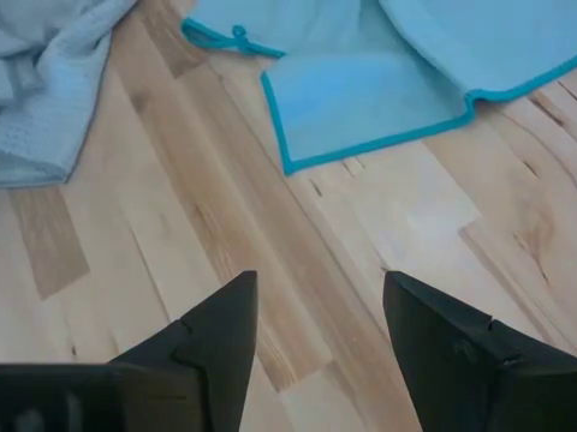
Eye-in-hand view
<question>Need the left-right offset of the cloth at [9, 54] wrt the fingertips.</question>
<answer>Roughly 26.2 cm to the left for the cloth at [9, 54].</answer>
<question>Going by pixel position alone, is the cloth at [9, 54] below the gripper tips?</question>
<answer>No.</answer>
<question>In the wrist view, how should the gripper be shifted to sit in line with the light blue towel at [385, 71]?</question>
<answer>Correction is 6.7 cm to the right and 5.7 cm up.</answer>
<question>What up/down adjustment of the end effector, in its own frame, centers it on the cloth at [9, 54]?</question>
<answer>Nudge it 7.3 cm up.</answer>
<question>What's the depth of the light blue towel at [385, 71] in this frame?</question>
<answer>Roughly 29.6 cm.</answer>
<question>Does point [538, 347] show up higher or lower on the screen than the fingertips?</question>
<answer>In the frame, point [538, 347] appears lower than the fingertips.</answer>
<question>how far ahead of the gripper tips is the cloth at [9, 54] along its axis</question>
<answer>Around 28.8 cm forward.</answer>
